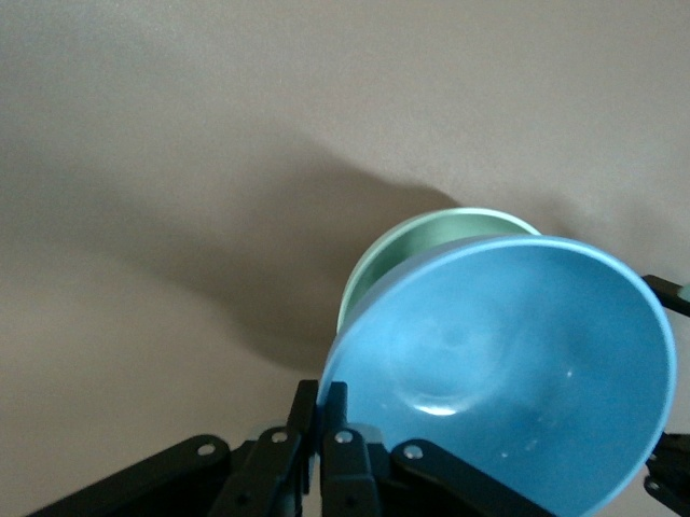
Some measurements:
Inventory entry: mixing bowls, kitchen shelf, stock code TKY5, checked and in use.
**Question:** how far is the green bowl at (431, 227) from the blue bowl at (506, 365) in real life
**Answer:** Straight line: 7.8 centimetres.

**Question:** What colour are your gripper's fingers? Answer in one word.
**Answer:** Black

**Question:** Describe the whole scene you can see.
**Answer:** A blue bowl is at the black gripper fingers, with a pale green bowl partly hidden behind it. Behind them is a plain beige-grey surface with a soft dark shadow falling across it.

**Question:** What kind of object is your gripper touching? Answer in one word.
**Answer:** Bowl

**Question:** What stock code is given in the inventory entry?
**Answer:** The stock code is TKY5.

